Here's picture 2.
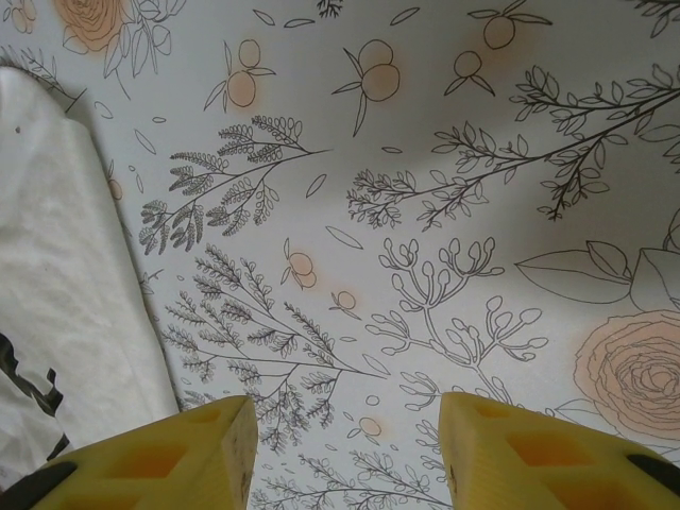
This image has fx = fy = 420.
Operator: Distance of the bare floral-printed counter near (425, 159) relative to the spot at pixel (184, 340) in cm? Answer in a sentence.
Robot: My estimate is 14.9 cm.
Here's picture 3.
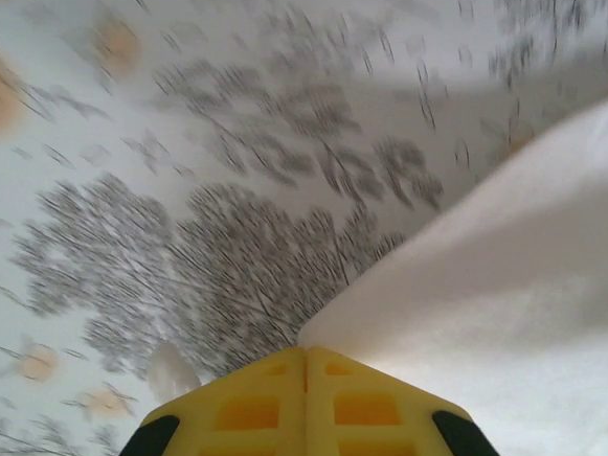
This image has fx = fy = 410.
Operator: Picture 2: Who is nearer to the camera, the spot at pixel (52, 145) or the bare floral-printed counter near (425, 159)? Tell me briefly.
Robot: Should be the bare floral-printed counter near (425, 159).
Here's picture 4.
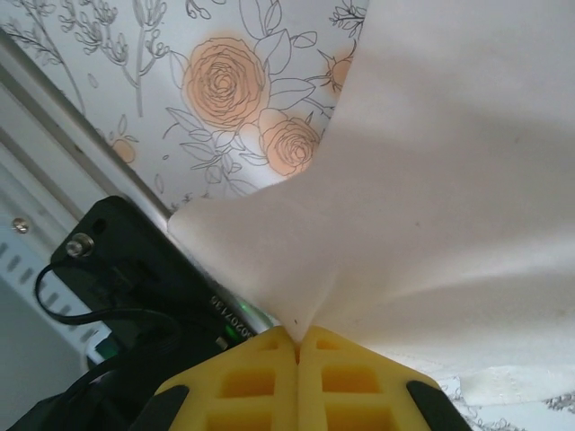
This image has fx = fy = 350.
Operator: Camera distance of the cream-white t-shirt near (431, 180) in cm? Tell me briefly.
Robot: About 14.5 cm.
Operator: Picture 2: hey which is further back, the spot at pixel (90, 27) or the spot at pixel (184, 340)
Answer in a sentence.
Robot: The spot at pixel (184, 340) is farther.
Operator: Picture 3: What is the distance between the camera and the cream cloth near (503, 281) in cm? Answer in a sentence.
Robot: I'd say 15.5 cm.
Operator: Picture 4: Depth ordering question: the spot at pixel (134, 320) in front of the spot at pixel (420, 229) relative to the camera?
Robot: No.
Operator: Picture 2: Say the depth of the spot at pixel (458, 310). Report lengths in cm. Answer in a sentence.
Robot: It's 12.2 cm away.
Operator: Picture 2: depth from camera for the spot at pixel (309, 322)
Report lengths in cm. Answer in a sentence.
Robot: It's roughly 15.4 cm from the lens.
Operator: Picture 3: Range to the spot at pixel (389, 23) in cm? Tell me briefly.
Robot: Roughly 13.6 cm from the viewpoint.
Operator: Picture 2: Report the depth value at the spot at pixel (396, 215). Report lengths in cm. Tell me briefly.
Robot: 12.1 cm from the camera.
